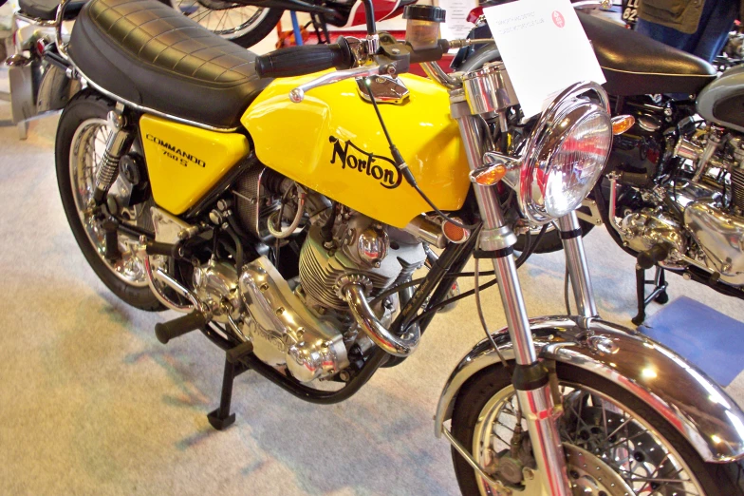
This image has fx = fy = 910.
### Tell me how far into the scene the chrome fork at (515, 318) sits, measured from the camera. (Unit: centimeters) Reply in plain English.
The camera sees the chrome fork at (515, 318) at a depth of 157.5 cm.

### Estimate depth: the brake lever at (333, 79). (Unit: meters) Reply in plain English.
The brake lever at (333, 79) lies at roughly 1.409 m from the camera.

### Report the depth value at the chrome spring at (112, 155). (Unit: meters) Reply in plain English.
Relative to the camera, the chrome spring at (112, 155) sits at a depth of 2.374 m.

